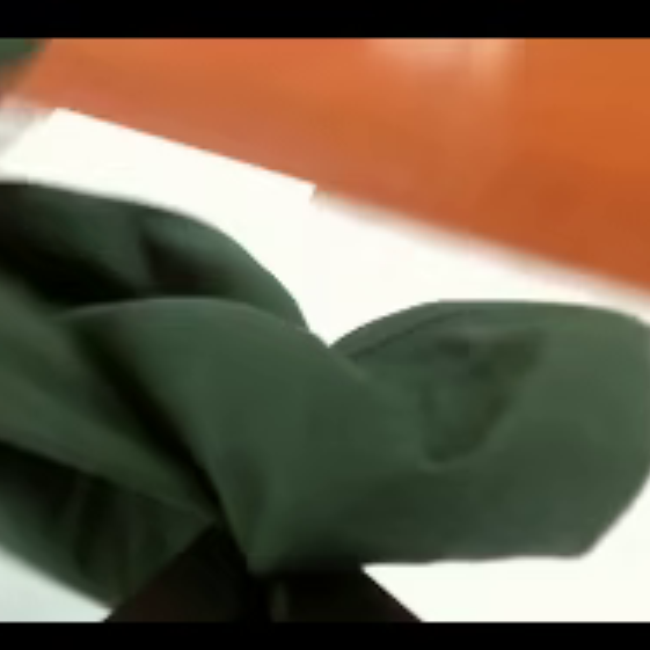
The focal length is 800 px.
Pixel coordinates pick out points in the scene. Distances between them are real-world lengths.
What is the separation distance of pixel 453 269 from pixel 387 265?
5.7cm

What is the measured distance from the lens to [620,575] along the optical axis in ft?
1.945

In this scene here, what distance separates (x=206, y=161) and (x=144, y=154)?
73mm

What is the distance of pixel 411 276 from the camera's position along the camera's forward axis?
28.13 inches

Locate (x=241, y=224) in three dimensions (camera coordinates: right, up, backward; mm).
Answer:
(-80, 97, -770)

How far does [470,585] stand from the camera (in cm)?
59.5

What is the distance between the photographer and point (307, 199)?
2.541 ft

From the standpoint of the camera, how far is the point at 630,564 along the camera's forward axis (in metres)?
0.595

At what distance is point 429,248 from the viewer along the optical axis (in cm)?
72.5

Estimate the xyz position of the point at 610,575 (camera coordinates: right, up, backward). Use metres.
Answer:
(0.207, -0.183, -0.594)

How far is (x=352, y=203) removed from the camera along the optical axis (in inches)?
30.04

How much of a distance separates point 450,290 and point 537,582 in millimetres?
252

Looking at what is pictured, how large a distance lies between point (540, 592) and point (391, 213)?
0.354 metres

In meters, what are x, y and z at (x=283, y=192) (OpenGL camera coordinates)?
(-0.041, 0.128, -0.782)

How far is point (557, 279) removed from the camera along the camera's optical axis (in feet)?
2.288

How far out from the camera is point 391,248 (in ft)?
2.396
